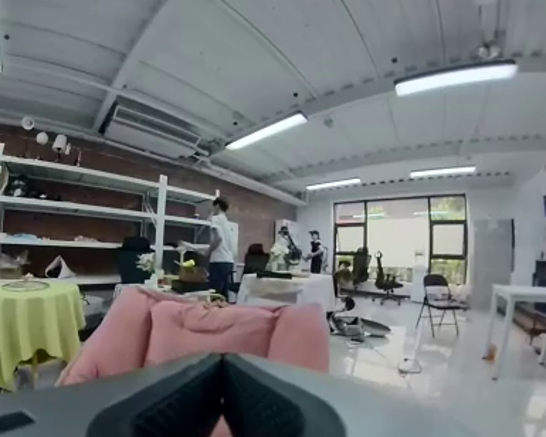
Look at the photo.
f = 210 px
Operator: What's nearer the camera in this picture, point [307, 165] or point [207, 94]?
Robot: point [207, 94]
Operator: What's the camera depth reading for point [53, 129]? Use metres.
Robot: 1.80 metres
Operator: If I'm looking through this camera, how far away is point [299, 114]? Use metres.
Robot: 2.31 metres
